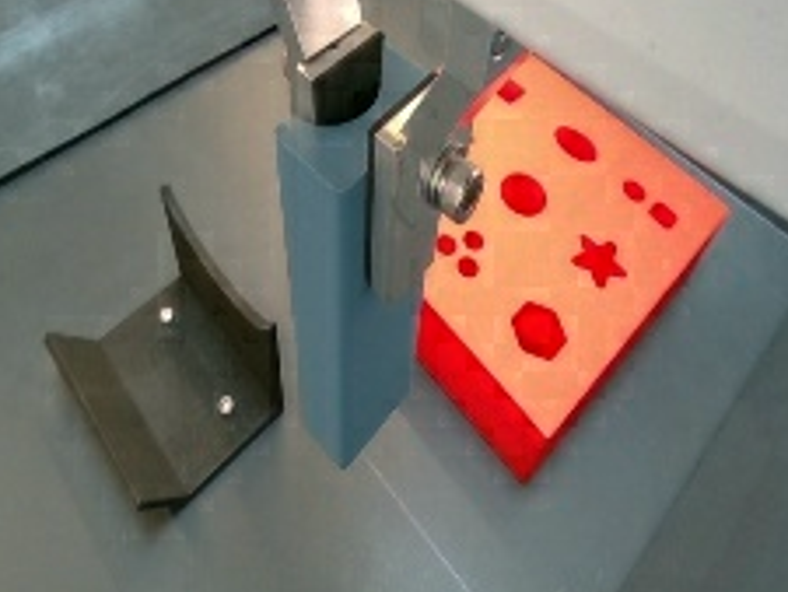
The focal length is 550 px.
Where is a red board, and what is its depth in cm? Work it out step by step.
Location: (583, 229)
Opposite edges: (434, 381), (628, 128)
Size in the image = sqrt((628 - 434)**2 + (381 - 128)**2) = 319 px
True size ~ 23.4 cm
Distance = focal length * true size / size in the image = 550 * 23.4 / 319 = 40.3 cm
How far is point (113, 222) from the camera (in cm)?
45.4
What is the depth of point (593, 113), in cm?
45.5
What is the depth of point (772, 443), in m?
0.34
